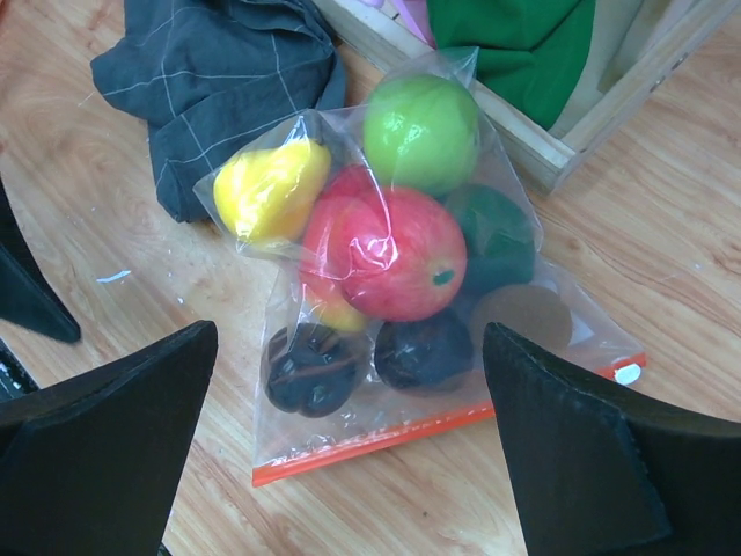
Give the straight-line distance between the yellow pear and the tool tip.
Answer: 0.168 metres.
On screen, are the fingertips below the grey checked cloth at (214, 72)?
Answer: Yes.
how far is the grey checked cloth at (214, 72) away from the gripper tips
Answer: 0.329 metres.
